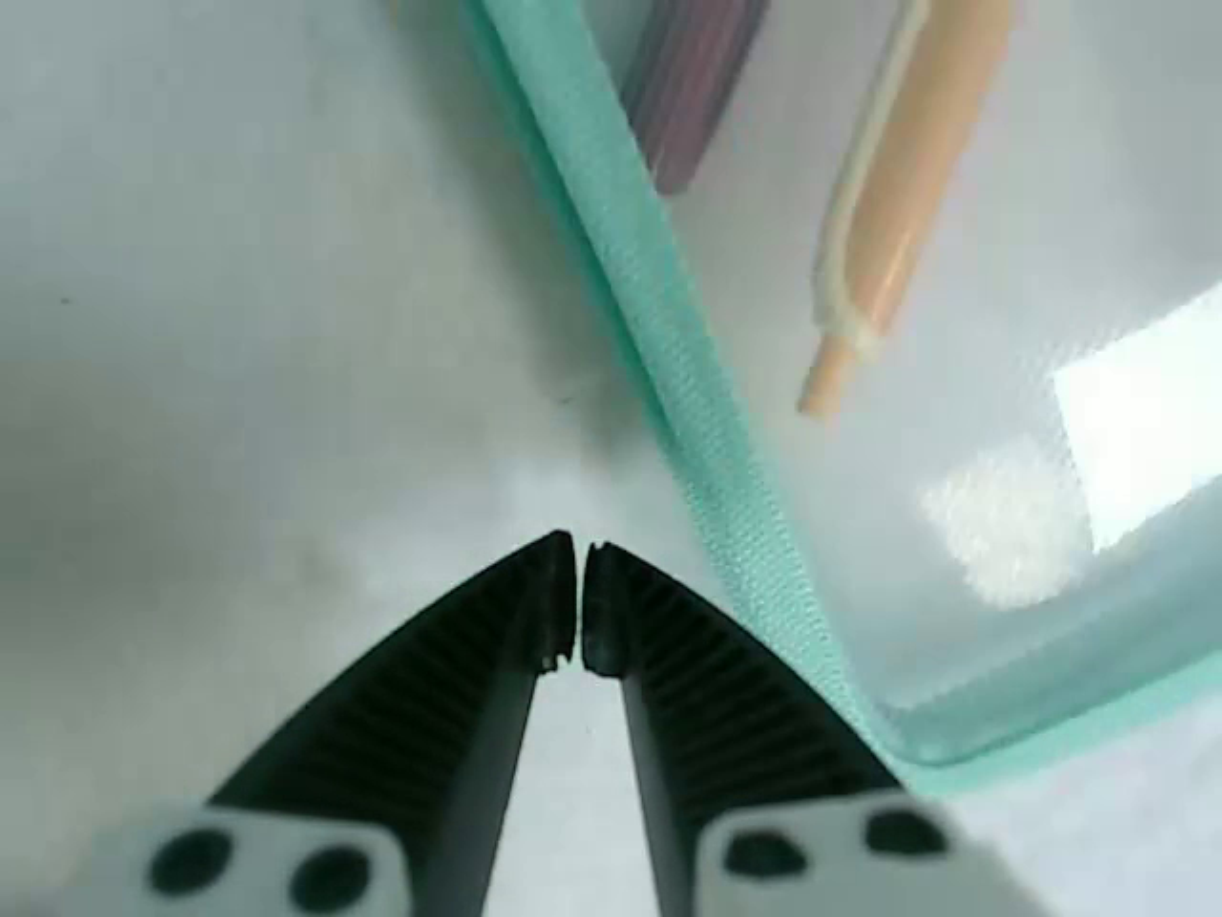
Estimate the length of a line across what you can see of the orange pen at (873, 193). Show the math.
Real size ≈ 1.9 cm
Opposite edges: (839, 181), (934, 217)
Size in the image = sqrt((934 - 839)^2 + (217 - 181)^2) = 102 px
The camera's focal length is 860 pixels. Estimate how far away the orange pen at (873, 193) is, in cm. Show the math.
Depth = focal length * real size / size in the image = 860 * 1.9 / 102 = 16.0 cm
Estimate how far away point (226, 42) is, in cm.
13.8
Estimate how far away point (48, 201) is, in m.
0.141
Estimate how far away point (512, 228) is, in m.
0.149
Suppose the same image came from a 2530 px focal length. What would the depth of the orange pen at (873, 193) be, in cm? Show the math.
Depth = focal length * real size / size in the image = 2530 * 1.9 / 102 = 47.1 cm
